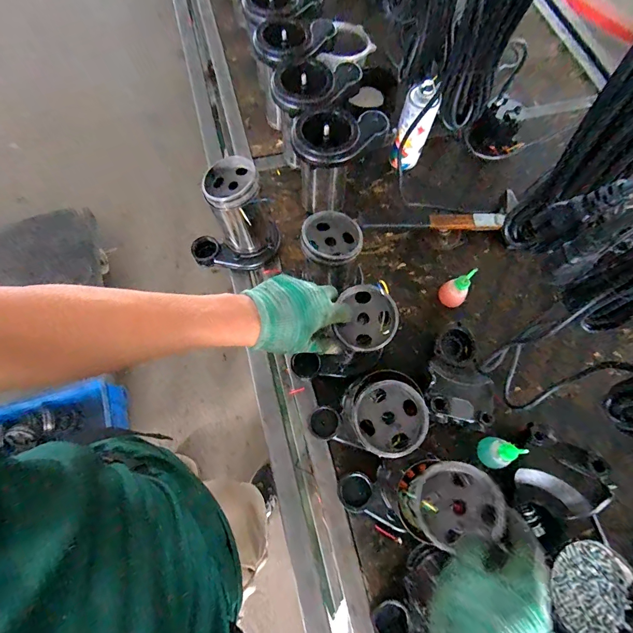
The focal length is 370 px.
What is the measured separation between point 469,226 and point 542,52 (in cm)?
68.3

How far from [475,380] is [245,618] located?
3.585 ft

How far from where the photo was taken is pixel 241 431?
141.6cm

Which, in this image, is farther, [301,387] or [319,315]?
[301,387]

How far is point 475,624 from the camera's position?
291 millimetres

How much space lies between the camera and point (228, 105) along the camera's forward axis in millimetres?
997

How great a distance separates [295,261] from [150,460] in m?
0.429

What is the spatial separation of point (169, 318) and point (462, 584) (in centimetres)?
35.8

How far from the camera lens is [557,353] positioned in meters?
0.684

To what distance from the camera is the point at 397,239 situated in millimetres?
758

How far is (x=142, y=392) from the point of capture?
144.0 cm

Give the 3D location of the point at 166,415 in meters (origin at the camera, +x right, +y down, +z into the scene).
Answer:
(-0.581, 0.382, 1.416)

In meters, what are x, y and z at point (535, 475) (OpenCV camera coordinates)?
(0.334, 0.243, 0.559)

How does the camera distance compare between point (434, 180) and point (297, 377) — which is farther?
point (434, 180)

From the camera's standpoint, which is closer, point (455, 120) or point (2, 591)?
point (2, 591)

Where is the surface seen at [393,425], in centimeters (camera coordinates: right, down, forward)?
(9.6, 13.6, 45.8)

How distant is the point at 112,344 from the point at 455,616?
380mm

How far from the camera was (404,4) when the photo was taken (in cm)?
59.2

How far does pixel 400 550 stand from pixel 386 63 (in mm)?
974

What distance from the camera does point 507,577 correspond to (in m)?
0.313

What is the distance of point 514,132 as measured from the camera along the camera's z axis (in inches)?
32.64

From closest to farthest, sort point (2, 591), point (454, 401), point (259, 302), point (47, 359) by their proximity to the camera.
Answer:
point (2, 591), point (47, 359), point (259, 302), point (454, 401)

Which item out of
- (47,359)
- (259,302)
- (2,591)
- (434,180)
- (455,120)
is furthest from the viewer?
(434,180)
